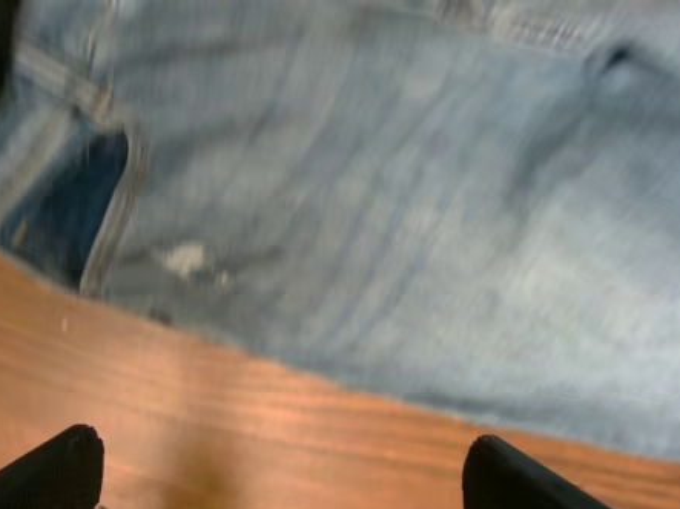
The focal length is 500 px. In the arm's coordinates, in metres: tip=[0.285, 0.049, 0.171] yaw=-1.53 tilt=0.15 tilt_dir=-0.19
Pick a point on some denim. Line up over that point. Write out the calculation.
Denim: at (436, 200)
Spot straight below the gripper: (273, 237)
Error right in the image ≈ 0.086 m
Error up in the image ≈ 0.021 m
Image right, in the arm's axes = (cos(yaw), sin(yaw)) = (cos(-1.53), sin(-1.53)) = (0.041, -0.999)
Image up, in the arm's axes = (-sin(yaw), cos(yaw)) = (0.999, 0.041)
Move = error right · image right + error up · image up = 0.086 · (0.041, -0.999) + 0.021 · (0.999, 0.041) = (0.025, -0.085) m
Target = tip + move = (0.285, 0.049) + (0.025, -0.085) = (0.310, -0.036) m
Distance to move = √(0.025² + (-0.085)²) = 0.089 m
Already lined up (within 0.02 m)? 0.089 ≥ 0.02, so no
